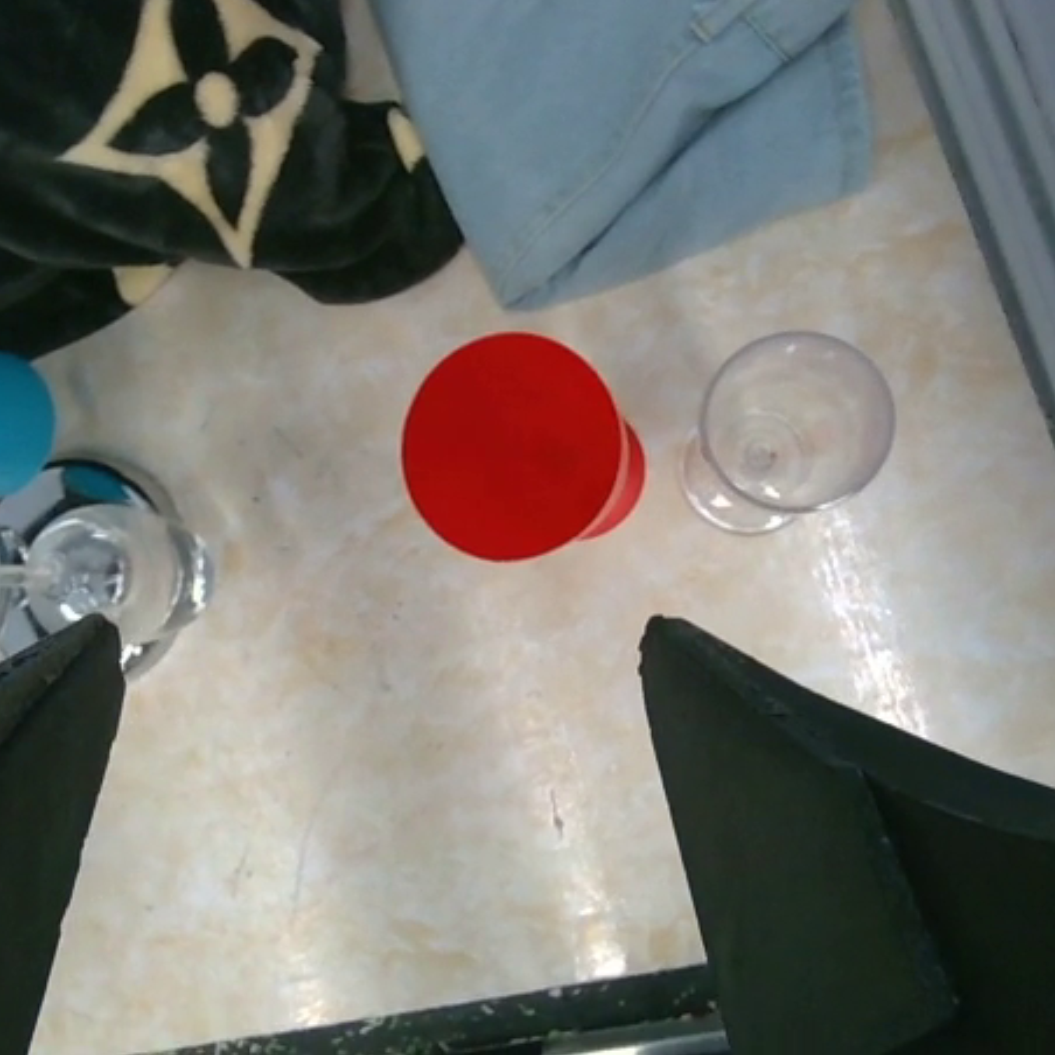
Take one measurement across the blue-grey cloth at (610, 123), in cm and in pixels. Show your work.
True size ≈ 21.9 cm
Endpoints: (416, 123), (869, 123)
Size in pixels = 869 - 416 = 453 px
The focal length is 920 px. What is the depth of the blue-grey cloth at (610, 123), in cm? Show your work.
Depth = focal length * true size / size in pixels = 920 * 21.9 / 453 = 44.5 cm
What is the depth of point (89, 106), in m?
0.411
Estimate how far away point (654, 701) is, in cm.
14.4
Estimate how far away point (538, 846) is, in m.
0.494
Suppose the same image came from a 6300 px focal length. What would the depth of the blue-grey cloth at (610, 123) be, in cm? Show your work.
Depth = focal length * true size / size in pixels = 6300 * 21.9 / 453 = 304.6 cm
